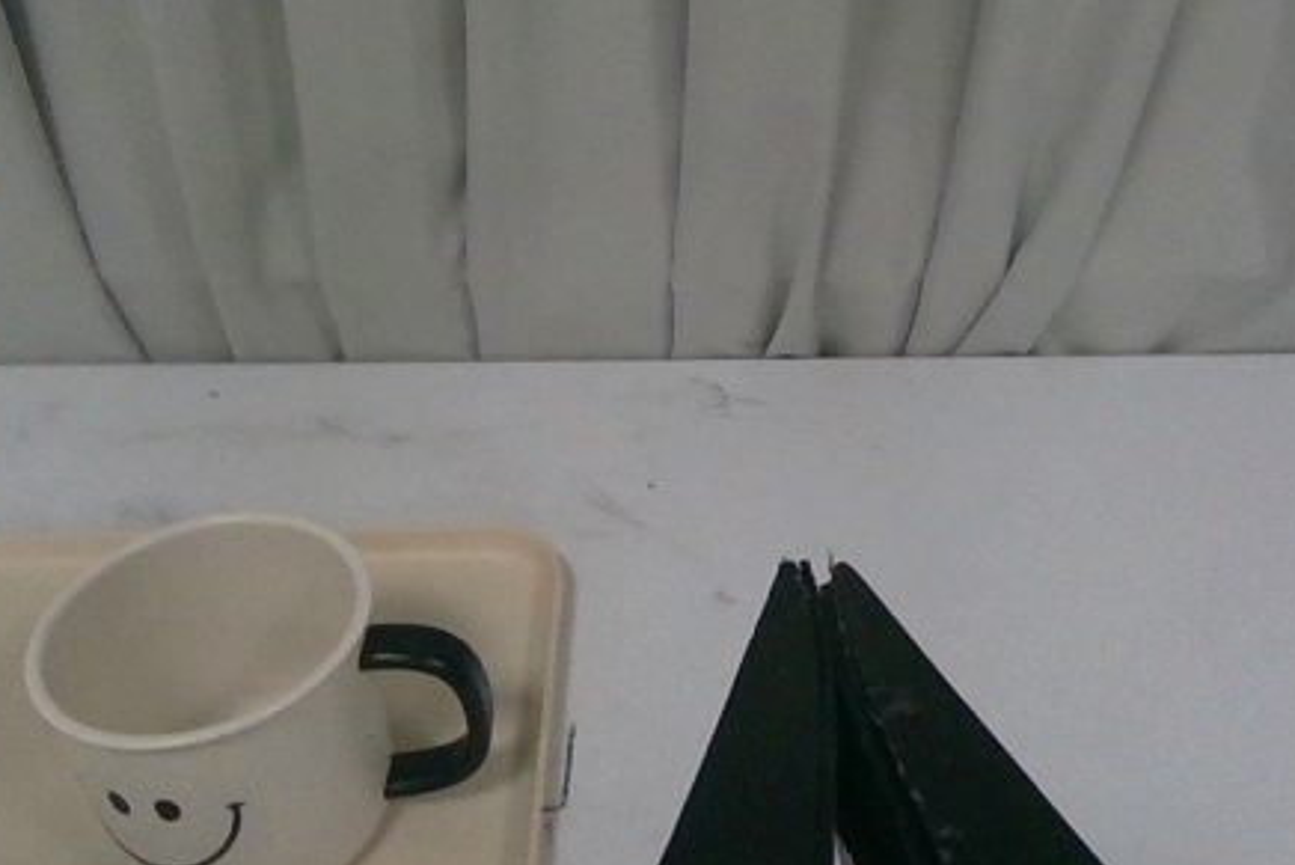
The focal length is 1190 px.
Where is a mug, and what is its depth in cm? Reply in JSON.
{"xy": [265, 720], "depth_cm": 30.4}
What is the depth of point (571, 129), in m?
0.534
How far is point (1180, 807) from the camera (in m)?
0.389
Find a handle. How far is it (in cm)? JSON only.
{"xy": [396, 646], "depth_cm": 34.0}
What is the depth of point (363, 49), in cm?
49.9
